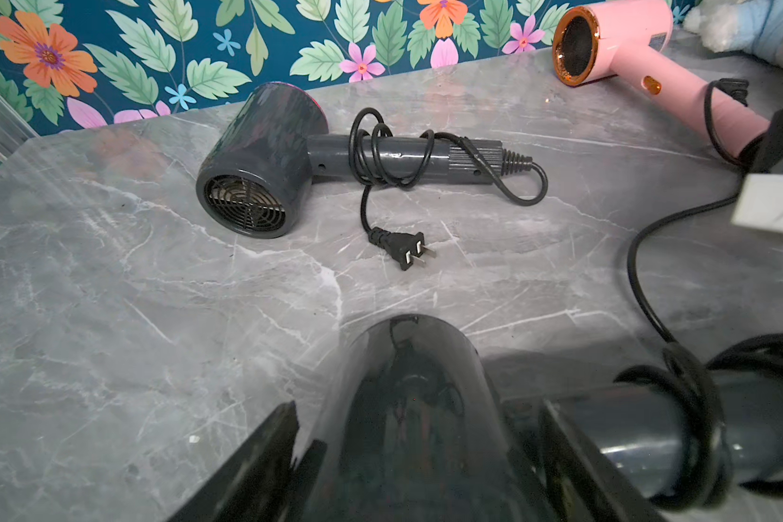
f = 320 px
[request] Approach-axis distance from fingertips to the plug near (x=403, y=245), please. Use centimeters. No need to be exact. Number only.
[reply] 14
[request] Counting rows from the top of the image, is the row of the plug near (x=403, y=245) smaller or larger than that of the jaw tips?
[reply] smaller
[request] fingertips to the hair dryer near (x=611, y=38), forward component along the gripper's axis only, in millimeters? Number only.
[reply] 338
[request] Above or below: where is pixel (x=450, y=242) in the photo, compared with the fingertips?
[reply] above
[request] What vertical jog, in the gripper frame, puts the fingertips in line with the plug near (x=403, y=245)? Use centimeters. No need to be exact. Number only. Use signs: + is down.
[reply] 2
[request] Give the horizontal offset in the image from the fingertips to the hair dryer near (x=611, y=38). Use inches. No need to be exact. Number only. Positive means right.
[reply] 8
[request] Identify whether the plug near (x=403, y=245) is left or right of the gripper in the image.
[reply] left
